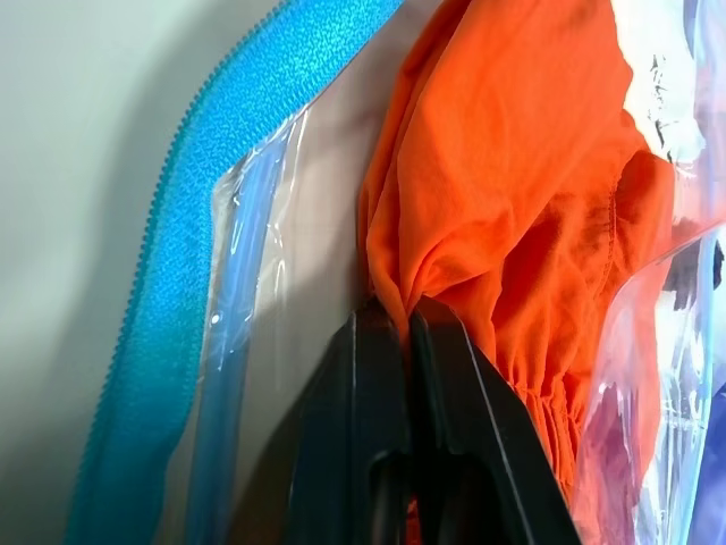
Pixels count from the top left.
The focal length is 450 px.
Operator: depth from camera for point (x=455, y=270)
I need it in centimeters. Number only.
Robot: 9.7
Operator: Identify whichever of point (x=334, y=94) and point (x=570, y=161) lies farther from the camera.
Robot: point (x=570, y=161)
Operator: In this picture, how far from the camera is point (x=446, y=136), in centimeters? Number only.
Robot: 9.3
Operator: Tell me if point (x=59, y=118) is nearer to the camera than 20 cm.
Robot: yes
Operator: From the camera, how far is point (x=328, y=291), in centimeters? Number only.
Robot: 9.4
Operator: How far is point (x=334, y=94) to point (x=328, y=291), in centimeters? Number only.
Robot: 4.4
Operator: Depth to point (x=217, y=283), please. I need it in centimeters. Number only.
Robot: 8.2
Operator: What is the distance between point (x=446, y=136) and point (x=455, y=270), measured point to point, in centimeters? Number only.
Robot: 2.8
